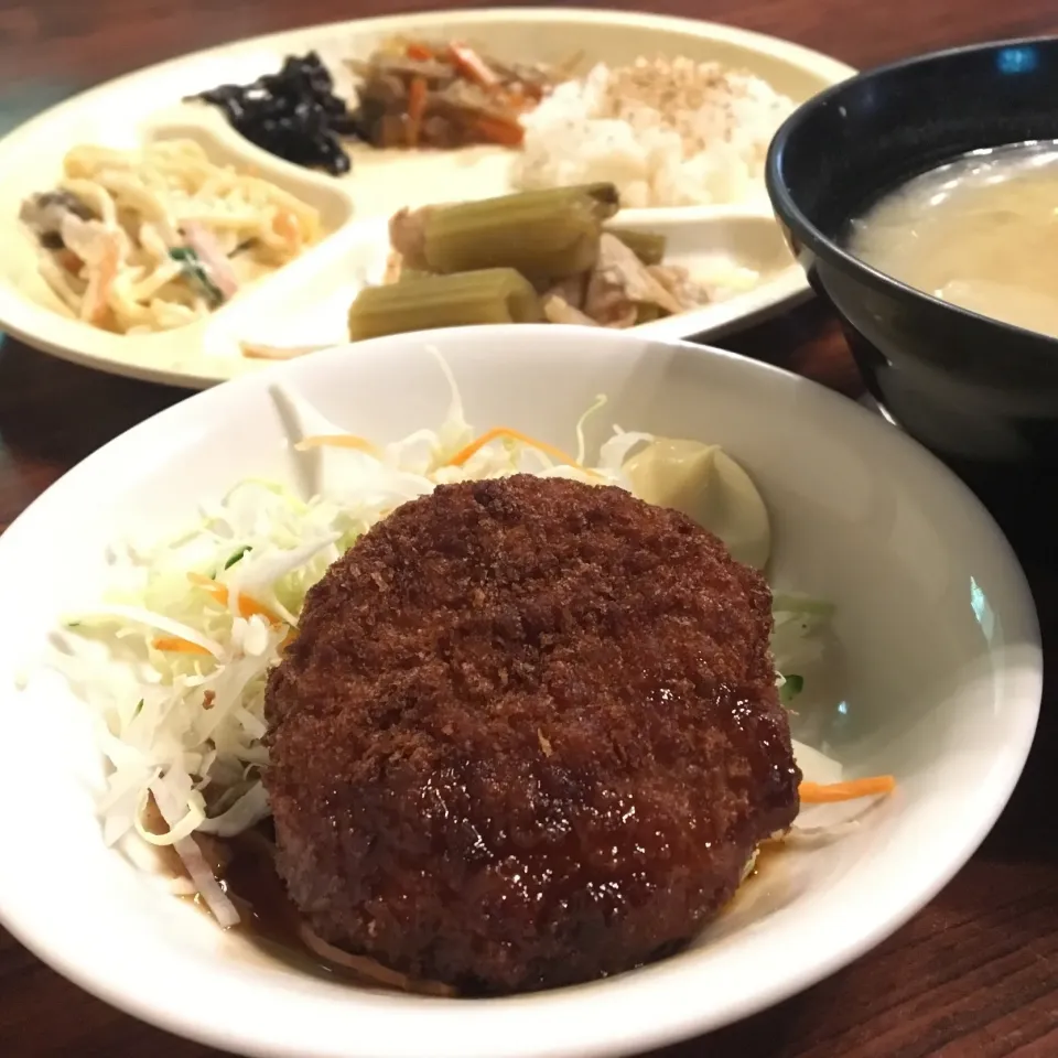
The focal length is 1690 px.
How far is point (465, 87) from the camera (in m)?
0.540
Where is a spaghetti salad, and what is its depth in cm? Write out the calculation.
Pixel: (160, 235)
Edge pixels: (39, 241), (319, 224)
Apparent span = sqrt((319 - 39)^2 + (241 - 224)^2) = 281 px
Physical span: about 7.7 cm
Depth = focal length * physical span / apparent span = 1690 * 7.7 / 281 = 46.3 cm
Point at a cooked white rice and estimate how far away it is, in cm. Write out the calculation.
Pixel: (656, 133)
Edge pixels: (526, 140), (777, 127)
Apparent span = sqrt((777 - 526)^2 + (140 - 127)^2) = 251 px
Physical span: about 7.4 cm
Depth = focal length * physical span / apparent span = 1690 * 7.4 / 251 = 49.8 cm
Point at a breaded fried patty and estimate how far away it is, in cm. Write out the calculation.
Pixel: (526, 735)
Edge pixels: (292, 889), (764, 581)
Apparent span = sqrt((764 - 292)^2 + (889 - 581)^2) = 564 px
Physical span: about 8.2 cm
Depth = focal length * physical span / apparent span = 1690 * 8.2 / 564 = 24.6 cm
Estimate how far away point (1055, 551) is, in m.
0.293
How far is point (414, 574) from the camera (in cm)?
26.7
